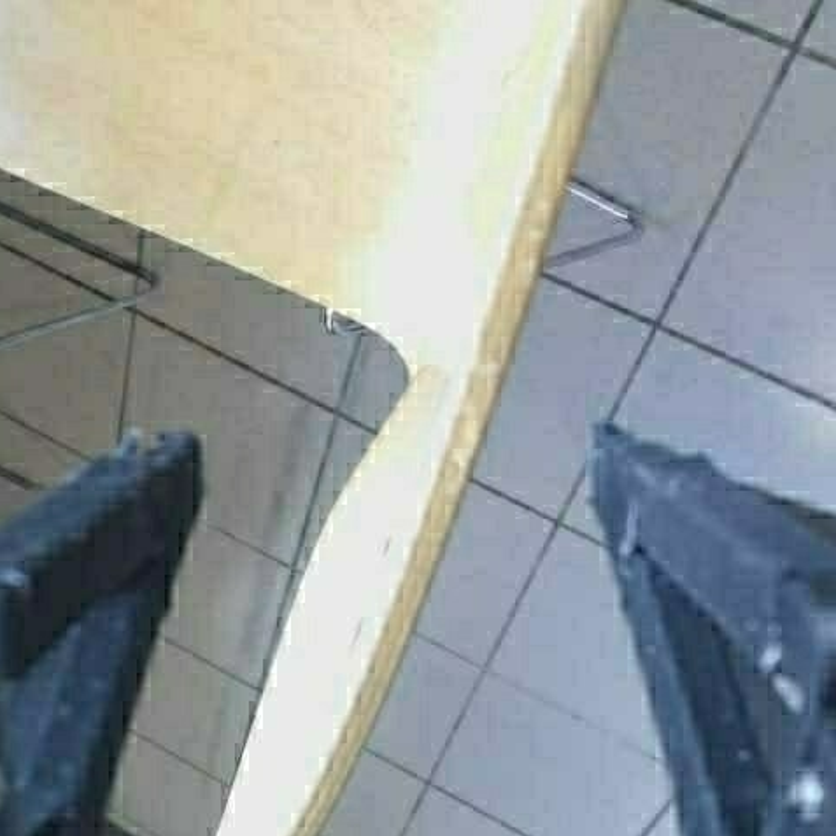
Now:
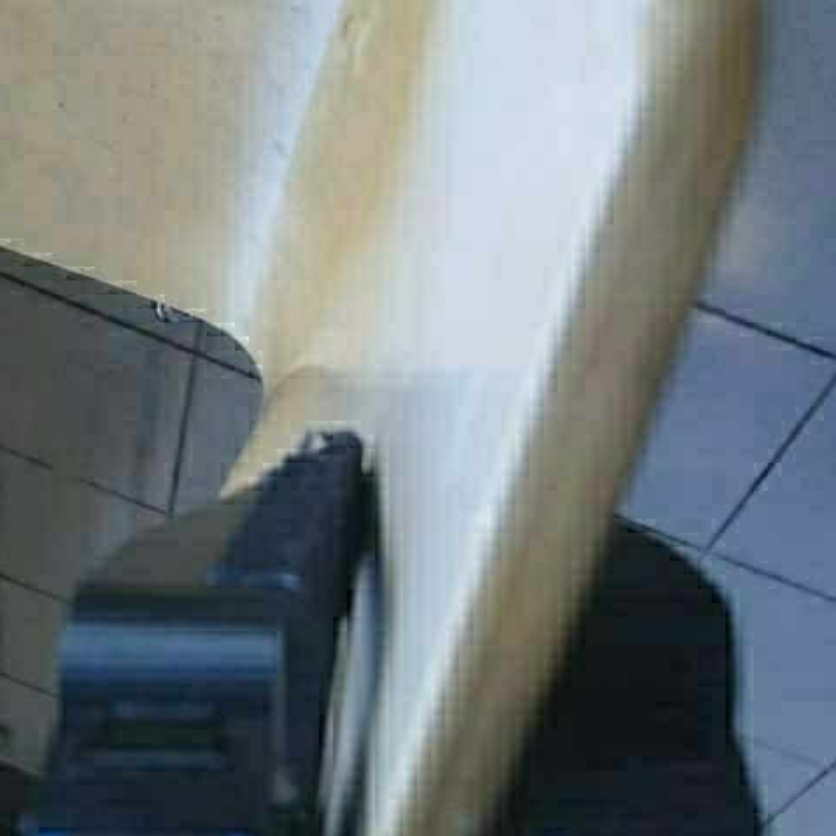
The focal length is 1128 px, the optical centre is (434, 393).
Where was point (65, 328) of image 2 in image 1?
[224, 383]
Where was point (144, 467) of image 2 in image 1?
[278, 519]
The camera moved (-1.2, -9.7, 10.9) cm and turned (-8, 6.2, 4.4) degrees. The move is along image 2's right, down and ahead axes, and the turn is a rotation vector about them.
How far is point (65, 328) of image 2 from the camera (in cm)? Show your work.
Same point in image 1: (224, 383)
Lens distortion: small
Without the rotation = (224, 383) rotated by (8, -6.2, -4.4) degrees = (85, 244)
Shift in y = 244 - 328 = -84 px
Pixels from centre = 244 - 393 = -149 px
Depth = (focal length * move down - pixels from centre * move ahead) / shift = (1128 * (-9.7) - (-149) * 10.9) / (-84) = (-10941.6 - (-1624.1)) / (-84) = -9317.5 / (-84) = 110.9 cm
